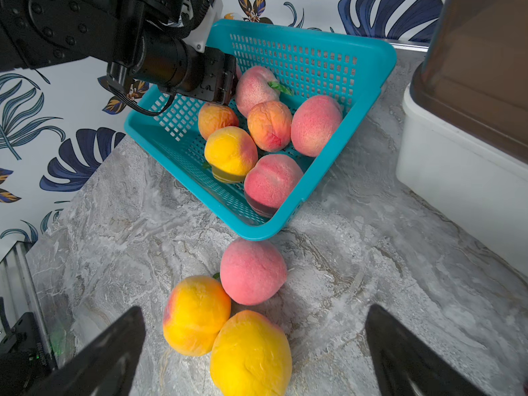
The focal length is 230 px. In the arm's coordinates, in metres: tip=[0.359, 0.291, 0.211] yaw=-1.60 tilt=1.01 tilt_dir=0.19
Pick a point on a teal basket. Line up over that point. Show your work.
Teal basket: pixel (342, 66)
Where the gripper would land: (313, 324)
Gap right in the image ≈ 0.078 m
Gap up in the image ≈ 0.282 m
Image right, in the arm's axes = (cos(yaw), sin(yaw)) = (cos(-1.60), sin(-1.60)) = (-0.029, -1.000)
Image up, in the arm's axes = (-sin(yaw), cos(yaw)) = (1.000, -0.029)
Move = gap right · image right + gap up · image up = 0.078 · (-0.029, -1.000) + 0.282 · (1.000, -0.029) = (0.280, -0.086) m
Goal = tip + move = (0.359, 0.291) + (0.280, -0.086) = (0.639, 0.205) m
Length of the move = √(0.280² + (-0.086)²) = 0.293 m
Lined up before moving (within 0.02 m)? 0.293 ≥ 0.02, so no
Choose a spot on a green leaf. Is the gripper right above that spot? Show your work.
Green leaf: pixel (275, 85)
Where the gripper would land: (313, 324)
Gap right in the image ≈ -0.020 m
Gap up in the image ≈ 0.318 m
Image right, in the arm's axes = (cos(yaw), sin(yaw)) = (cos(-1.60), sin(-1.60)) = (-0.029, -1.000)
Image up, in the arm's axes = (-sin(yaw), cos(yaw)) = (1.000, -0.029)
Move = gap right · image right + gap up · image up = -0.020 · (-0.029, -1.000) + 0.318 · (1.000, -0.029) = (0.319, 0.011) m
Goal = tip + move = (0.359, 0.291) + (0.319, 0.011) = (0.678, 0.302) m
Length of the move = √(0.319² + 0.011²) = 0.319 m
Lined up (within 0.02 m)? 0.319 ≥ 0.02, so no
